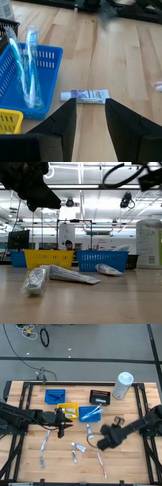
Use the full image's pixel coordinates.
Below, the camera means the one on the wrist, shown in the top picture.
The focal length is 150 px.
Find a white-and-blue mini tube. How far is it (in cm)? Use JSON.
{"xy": [83, 95], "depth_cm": 28.8}
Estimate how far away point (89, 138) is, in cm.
25.4
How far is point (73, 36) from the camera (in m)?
0.442
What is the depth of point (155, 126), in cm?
6.4
